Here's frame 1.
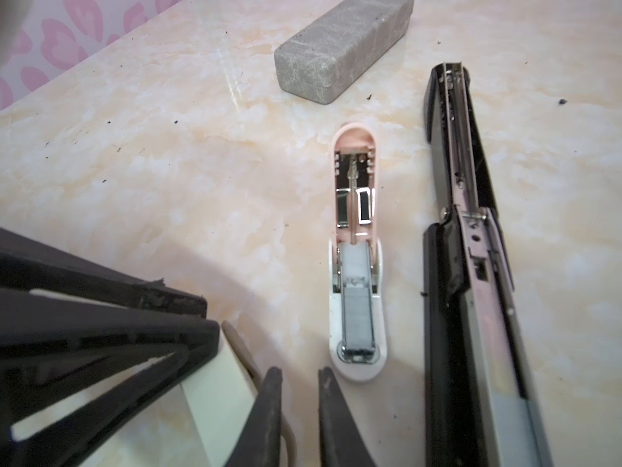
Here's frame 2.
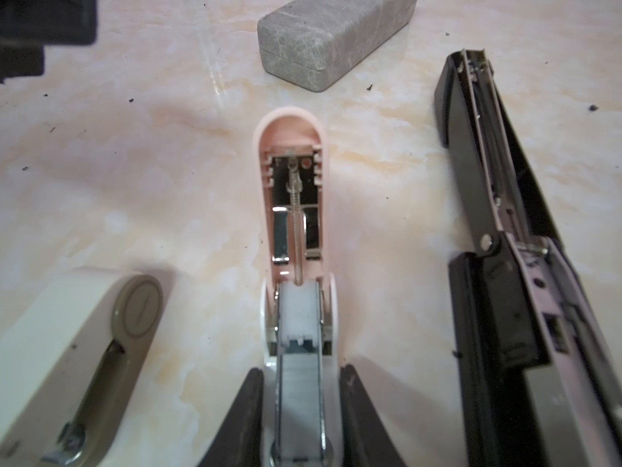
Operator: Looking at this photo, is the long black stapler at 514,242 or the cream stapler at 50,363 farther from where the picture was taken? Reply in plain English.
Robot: The long black stapler.
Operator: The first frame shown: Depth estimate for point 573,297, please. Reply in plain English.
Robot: Depth: 13.8 centimeters.
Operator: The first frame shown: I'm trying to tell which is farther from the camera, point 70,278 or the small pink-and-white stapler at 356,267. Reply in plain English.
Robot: I'd go with the small pink-and-white stapler at 356,267.
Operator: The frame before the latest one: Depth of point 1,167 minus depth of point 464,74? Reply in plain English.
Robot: By about 4.6 centimeters.
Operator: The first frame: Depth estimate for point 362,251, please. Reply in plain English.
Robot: Estimated at 13.8 centimeters.
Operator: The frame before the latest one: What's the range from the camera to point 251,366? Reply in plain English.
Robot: About 13.0 centimeters from the camera.
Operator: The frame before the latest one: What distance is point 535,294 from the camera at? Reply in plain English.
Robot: Depth: 14.0 centimeters.
